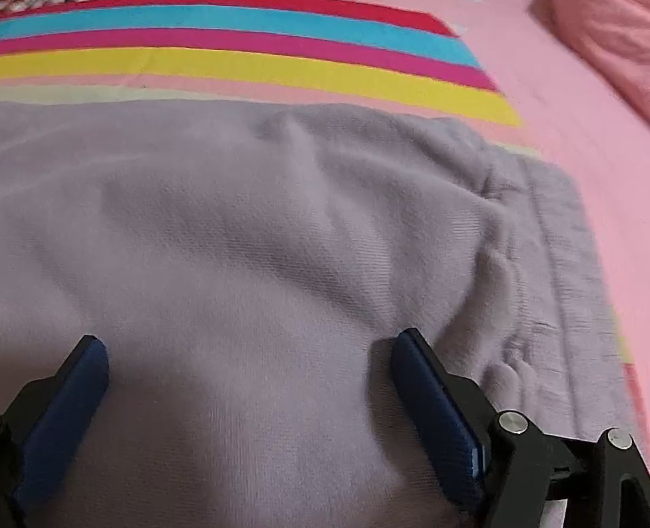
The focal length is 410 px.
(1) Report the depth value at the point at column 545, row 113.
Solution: Approx. 47.4cm
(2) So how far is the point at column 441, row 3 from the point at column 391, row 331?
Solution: Approx. 83.4cm
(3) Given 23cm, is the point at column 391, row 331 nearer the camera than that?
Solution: Yes
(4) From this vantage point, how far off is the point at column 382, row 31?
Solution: Approx. 32.5cm
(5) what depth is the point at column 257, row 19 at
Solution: Approx. 30.8cm
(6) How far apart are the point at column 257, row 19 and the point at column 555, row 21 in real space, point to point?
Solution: Approx. 88.6cm
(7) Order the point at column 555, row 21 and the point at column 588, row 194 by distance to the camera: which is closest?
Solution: The point at column 588, row 194
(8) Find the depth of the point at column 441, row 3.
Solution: Approx. 70.2cm
